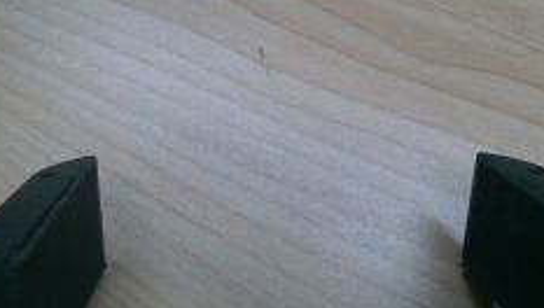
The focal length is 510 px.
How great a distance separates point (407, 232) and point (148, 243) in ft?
0.18

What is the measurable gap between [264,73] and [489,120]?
0.06 m

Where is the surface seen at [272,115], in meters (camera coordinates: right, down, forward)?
(0.000, -0.009, 0.123)

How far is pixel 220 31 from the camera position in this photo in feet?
0.45

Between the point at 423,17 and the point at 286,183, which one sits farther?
the point at 423,17

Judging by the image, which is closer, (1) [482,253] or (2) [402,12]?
(1) [482,253]

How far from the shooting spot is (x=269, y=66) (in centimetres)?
13.0

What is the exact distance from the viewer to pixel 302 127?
12.2 cm

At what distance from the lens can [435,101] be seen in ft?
0.42

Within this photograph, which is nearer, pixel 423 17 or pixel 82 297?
pixel 82 297

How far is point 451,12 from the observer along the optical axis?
0.465 ft

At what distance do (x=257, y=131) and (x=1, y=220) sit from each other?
2.58 inches

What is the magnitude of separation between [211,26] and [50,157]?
0.05 metres

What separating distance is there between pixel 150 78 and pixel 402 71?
2.53 inches

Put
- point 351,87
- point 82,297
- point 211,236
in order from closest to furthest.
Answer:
point 82,297
point 211,236
point 351,87

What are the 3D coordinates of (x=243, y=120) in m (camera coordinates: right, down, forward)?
(-0.007, -0.008, 0.122)

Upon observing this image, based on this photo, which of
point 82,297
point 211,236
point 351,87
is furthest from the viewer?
point 351,87

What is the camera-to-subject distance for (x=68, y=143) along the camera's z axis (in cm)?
11.7

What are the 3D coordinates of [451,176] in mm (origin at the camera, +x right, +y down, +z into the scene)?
(40, 5, 117)

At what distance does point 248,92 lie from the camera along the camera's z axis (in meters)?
0.13

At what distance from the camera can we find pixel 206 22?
0.14 meters

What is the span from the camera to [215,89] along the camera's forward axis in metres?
0.13

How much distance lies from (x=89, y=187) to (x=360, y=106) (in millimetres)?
70
